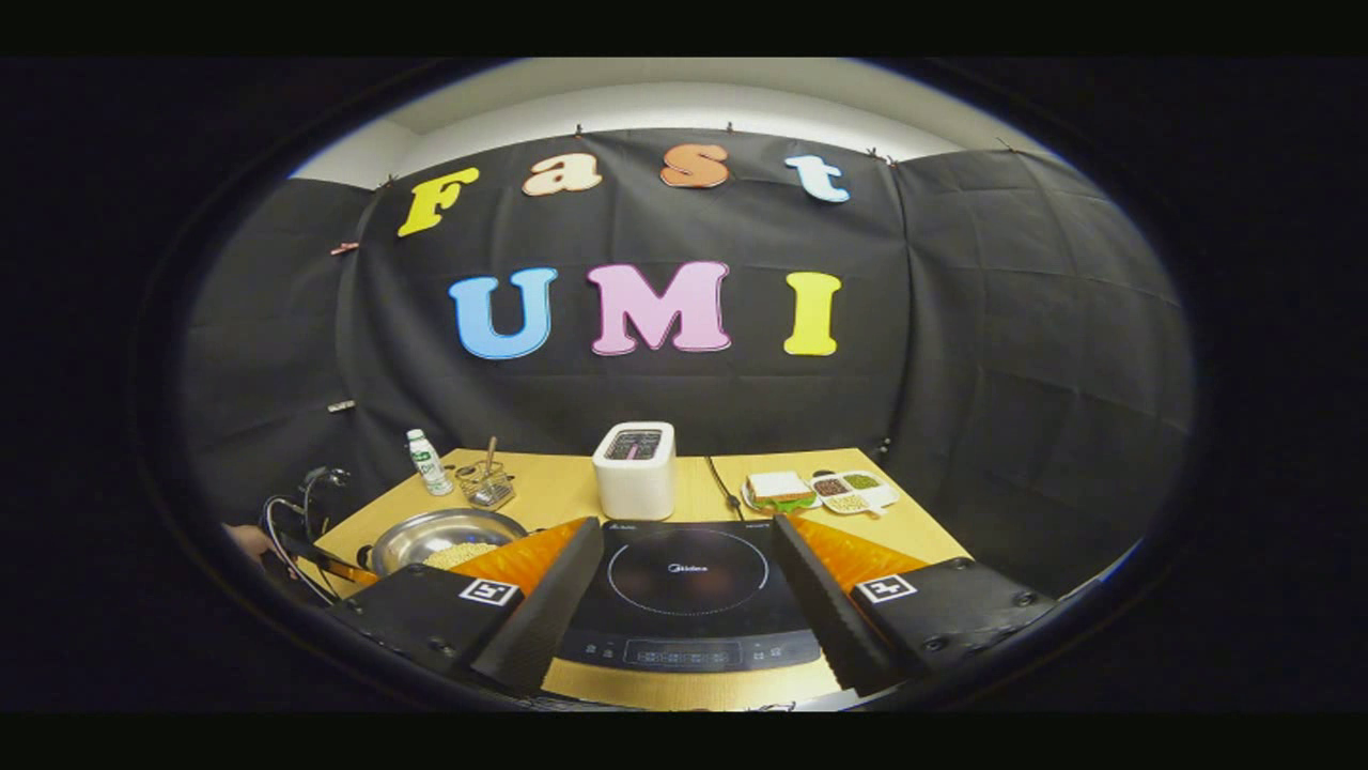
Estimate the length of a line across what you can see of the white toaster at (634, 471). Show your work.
Real size ≈ 12.2 cm
Opposite edges: (595, 471), (674, 471)
Apparent size = 674 − 595 = 79 px
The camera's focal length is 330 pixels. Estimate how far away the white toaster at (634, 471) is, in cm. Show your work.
Depth = focal length × real size / apparent size = 330 × 12.2 / 79 = 51.0 cm
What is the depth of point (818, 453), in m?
0.749
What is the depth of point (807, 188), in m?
0.589
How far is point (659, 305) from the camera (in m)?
0.707
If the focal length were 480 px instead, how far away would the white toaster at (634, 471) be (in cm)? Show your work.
Depth = focal length × real size / apparent size = 480 × 12.2 / 79 = 74.1 cm
